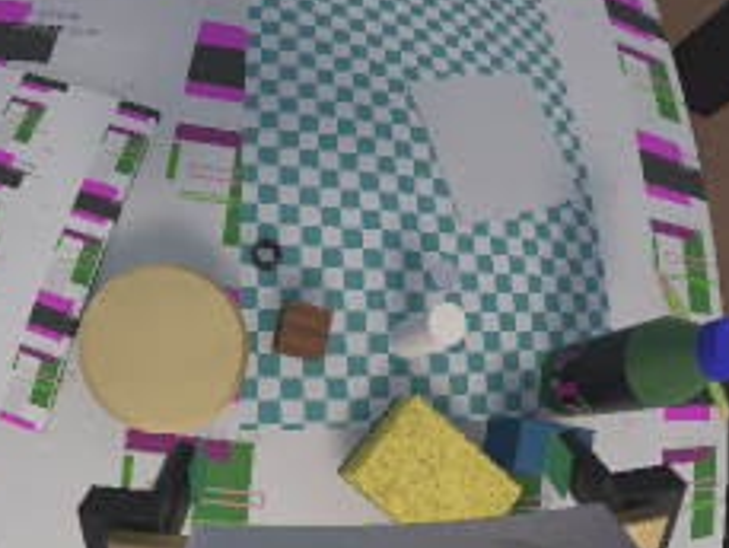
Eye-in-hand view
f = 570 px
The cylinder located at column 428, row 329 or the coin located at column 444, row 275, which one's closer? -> The cylinder, it seems.
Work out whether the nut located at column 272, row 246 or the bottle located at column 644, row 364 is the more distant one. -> The nut lies farther out.
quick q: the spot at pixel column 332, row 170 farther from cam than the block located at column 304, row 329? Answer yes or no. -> Yes
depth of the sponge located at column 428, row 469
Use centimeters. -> Roughly 28.6 centimeters from the viewpoint.
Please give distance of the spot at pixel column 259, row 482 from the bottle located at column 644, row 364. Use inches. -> Estimated: 8.2 inches.
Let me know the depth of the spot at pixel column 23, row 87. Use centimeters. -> Somewhere near 29.0 centimeters.
